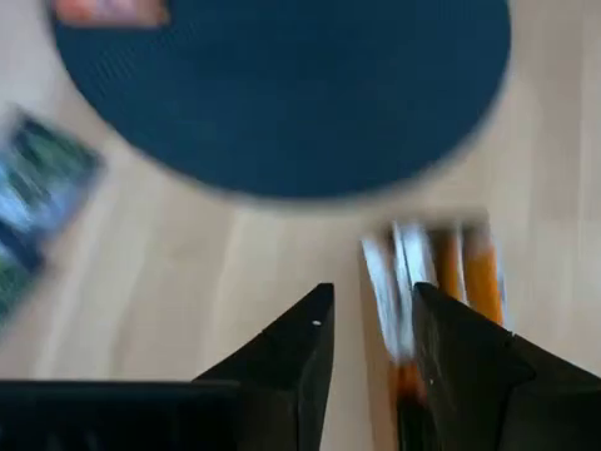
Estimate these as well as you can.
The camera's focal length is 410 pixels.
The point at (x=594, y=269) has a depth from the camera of 31.8 cm.
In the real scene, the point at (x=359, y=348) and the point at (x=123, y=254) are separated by 17.5 cm, point to point.
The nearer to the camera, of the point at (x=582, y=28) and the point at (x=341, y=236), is the point at (x=341, y=236).
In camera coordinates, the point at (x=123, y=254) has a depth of 28.4 cm.
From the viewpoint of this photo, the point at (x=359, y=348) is 28.6 cm away.
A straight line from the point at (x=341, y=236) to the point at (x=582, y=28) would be 32.6 cm long.
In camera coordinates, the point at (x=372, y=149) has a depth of 31.8 cm.
